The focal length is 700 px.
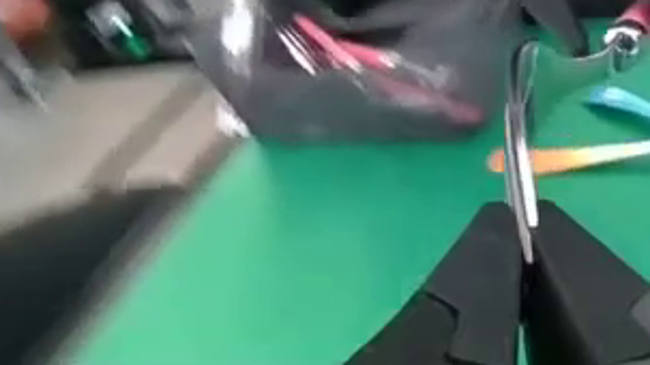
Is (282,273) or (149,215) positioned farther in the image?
(149,215)

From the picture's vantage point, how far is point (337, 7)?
10.18 inches

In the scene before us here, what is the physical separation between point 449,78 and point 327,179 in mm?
97

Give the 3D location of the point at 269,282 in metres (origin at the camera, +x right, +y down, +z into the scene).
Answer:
(-0.027, 0.051, 0.379)

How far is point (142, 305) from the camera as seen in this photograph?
40.5 centimetres

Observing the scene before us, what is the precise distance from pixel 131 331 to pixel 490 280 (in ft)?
1.123

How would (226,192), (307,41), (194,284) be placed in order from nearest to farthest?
(194,284) → (226,192) → (307,41)

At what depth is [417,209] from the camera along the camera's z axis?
37.6 cm

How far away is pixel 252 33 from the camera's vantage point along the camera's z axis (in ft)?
1.641

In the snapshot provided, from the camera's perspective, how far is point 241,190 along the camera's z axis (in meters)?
0.457

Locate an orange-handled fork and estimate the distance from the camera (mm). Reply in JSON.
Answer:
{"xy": [644, 151], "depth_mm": 331}

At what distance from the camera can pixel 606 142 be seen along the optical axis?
1.159ft

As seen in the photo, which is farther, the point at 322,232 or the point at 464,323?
the point at 322,232

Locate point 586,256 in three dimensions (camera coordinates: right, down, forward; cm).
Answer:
(3.1, 0.9, 8.1)

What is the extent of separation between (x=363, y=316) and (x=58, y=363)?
167mm

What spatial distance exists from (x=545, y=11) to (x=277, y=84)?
0.280 meters

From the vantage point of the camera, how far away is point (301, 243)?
394 mm

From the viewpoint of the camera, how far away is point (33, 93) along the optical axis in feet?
8.502
